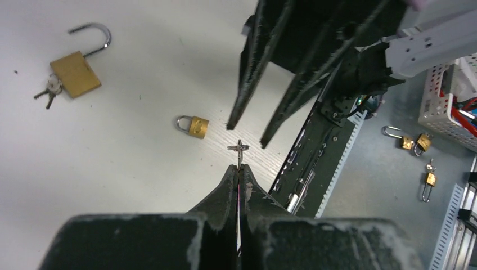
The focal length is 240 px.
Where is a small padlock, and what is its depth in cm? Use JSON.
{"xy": [423, 143], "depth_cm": 61.8}
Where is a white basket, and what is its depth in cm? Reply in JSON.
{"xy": [436, 118], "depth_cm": 58.5}
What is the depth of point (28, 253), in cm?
37.0
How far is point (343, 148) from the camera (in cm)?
55.9
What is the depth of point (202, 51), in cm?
48.7
